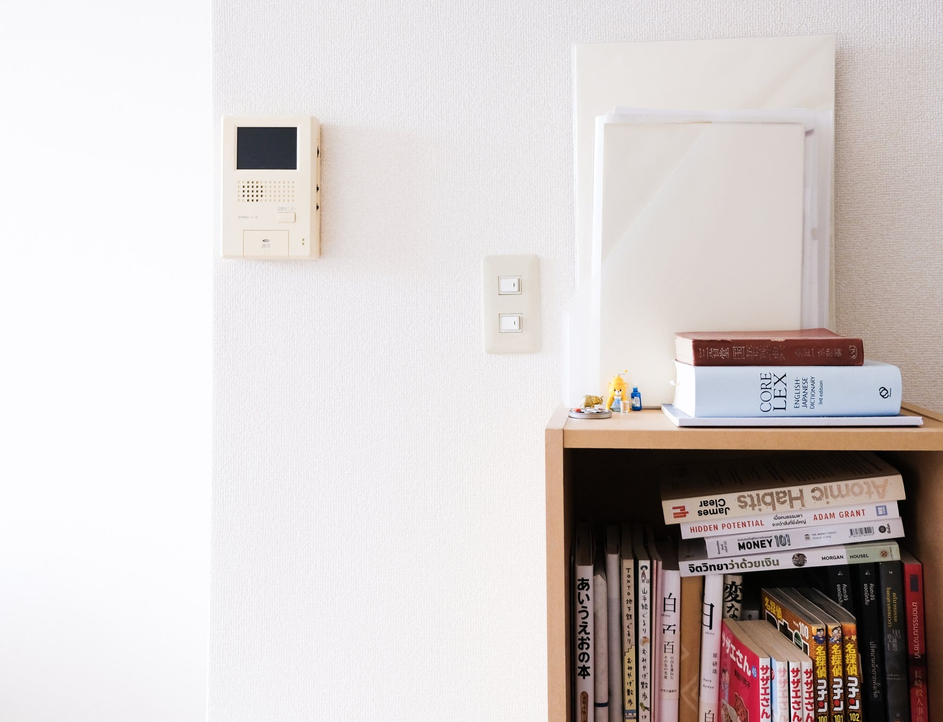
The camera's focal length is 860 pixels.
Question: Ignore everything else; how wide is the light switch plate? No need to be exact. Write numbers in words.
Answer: Three inches

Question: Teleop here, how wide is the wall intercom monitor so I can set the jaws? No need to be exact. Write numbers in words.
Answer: Five inches

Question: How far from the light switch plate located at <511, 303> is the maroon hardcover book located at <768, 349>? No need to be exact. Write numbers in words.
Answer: Thirteen inches

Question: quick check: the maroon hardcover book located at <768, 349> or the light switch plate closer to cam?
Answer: The maroon hardcover book

